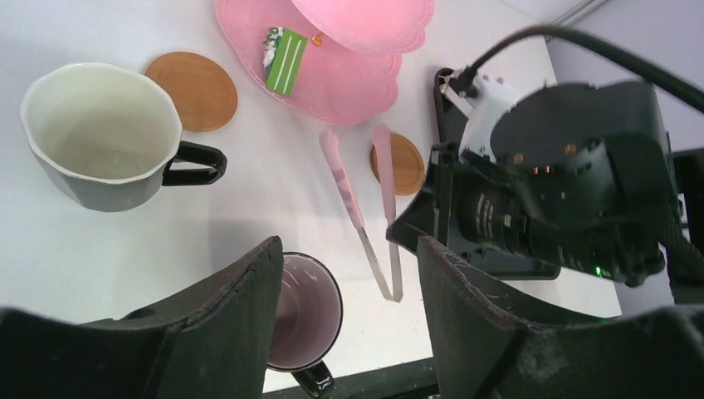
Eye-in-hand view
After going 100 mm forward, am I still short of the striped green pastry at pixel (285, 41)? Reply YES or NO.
YES
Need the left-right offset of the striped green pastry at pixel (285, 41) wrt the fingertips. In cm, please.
7.4 cm left
